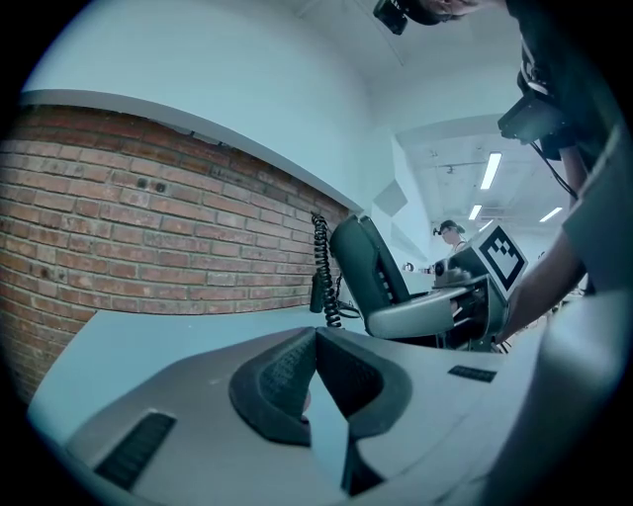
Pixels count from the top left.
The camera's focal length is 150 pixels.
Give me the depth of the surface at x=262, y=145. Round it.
~0.47m
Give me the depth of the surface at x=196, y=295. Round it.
~0.46m
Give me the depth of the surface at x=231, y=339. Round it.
~0.38m
